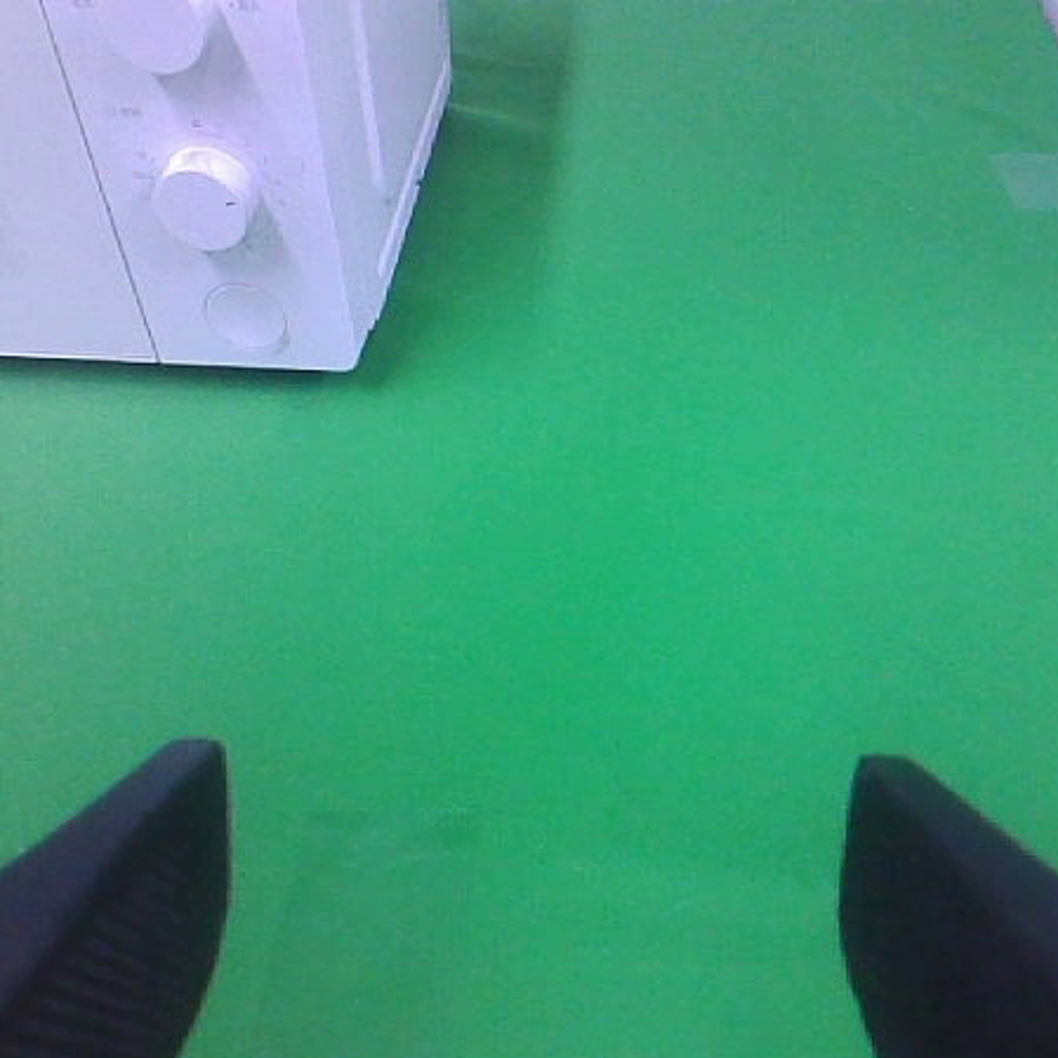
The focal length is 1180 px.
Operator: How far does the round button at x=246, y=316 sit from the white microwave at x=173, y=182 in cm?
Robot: Approx. 7.5 centimeters
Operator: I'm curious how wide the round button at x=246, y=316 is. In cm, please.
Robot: Approx. 3.4 centimeters
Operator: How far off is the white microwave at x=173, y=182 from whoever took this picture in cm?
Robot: Approx. 44.5 centimeters
